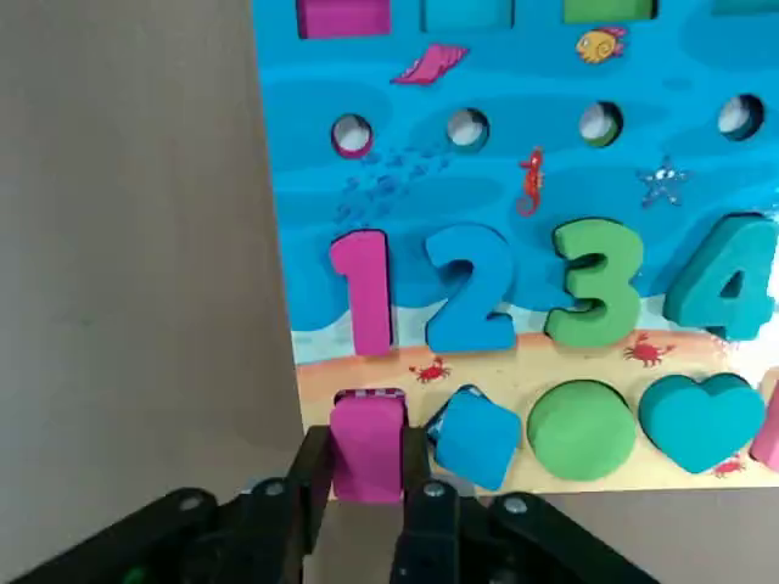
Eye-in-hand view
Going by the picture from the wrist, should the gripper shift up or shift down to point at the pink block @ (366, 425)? Up
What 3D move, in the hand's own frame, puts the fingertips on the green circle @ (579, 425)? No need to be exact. 7 centimetres right, then 1 centimetre up, then 0 centimetres forward
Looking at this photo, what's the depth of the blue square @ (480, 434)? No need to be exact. 16 centimetres
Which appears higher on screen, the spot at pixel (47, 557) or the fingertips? The fingertips
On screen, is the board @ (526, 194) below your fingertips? No
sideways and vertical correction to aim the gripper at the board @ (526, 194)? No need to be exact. 5 centimetres right, then 8 centimetres up
